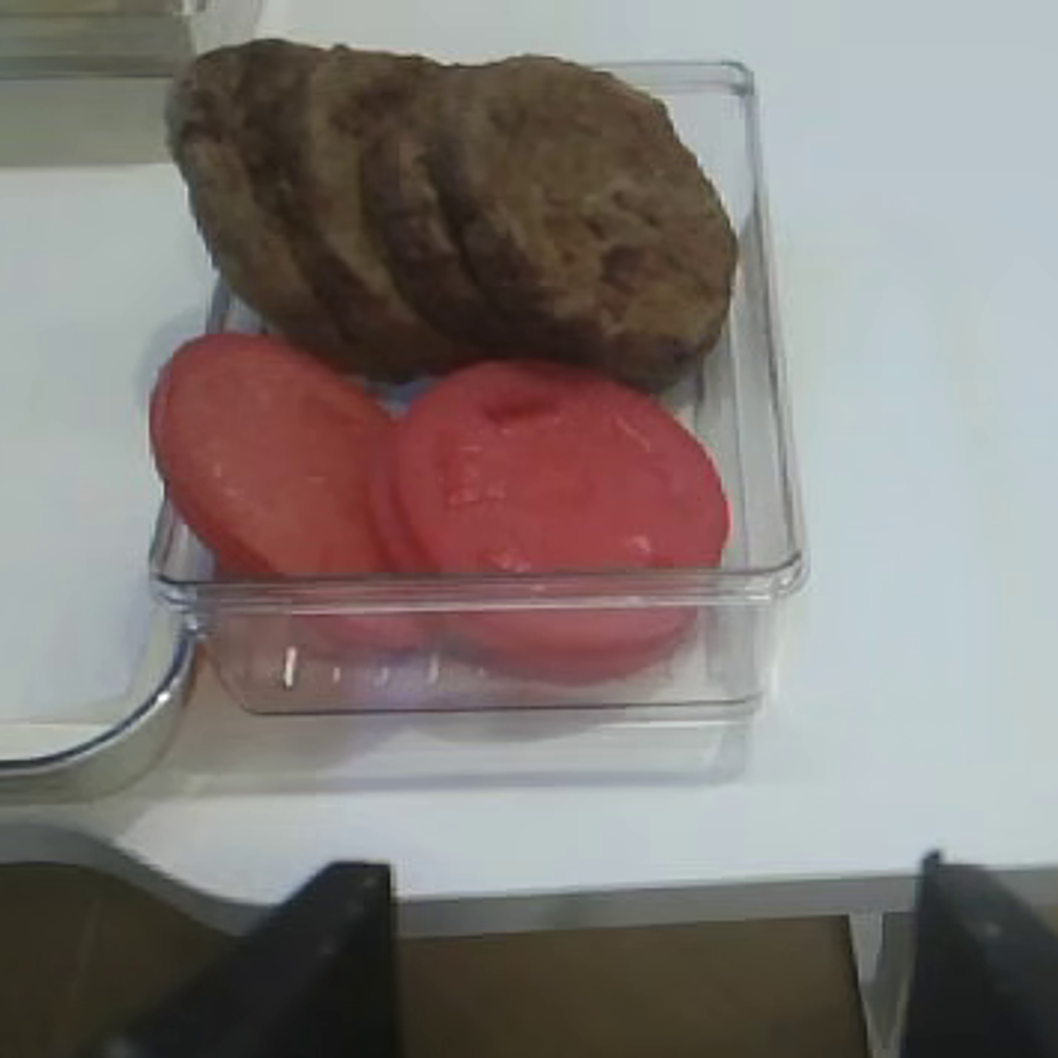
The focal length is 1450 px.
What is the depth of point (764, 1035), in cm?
113.9
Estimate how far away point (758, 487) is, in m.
0.359
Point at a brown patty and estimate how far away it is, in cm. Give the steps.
Position in the image: (594, 230)
Opposite edges: (490, 66), (681, 372)
Span in pixels = √((681 - 490)² + (372 - 66)²) = 361 px
Actual span ≈ 8.8 cm
Distance from the camera = focal length × actual span / span in pixels = 1450 × 8.8 / 361 = 35.3 cm
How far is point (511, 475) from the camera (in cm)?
32.9
